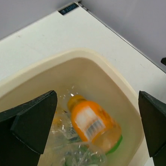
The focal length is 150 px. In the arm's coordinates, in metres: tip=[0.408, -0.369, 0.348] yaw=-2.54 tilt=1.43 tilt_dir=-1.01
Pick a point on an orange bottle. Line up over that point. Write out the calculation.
Orange bottle: pixel (94, 123)
Going straight down, the gripper lands at: (69, 134)
Error right in the image ≈ 0.028 m
Error up in the image ≈ 0.000 m
Image right, in the arm's axes = (cos(yaw), sin(yaw)) = (cos(-2.54), sin(-2.54)) = (-0.824, -0.566)
Image up, in the arm's axes = (-sin(yaw), cos(yaw)) = (0.566, -0.824)
Move = error right × image right + error up × image up = 0.028 × (-0.824, -0.566) + 0.000 × (0.566, -0.824) = (-0.023, -0.016) m
New position = tip + move = (0.408, -0.369) + (-0.023, -0.016) = (0.385, -0.385) m
Distance to move = √((-0.023)² + (-0.016)²) = 0.028 m
Lined up already (within 0.02 m)? 0.028 ≥ 0.02, so no
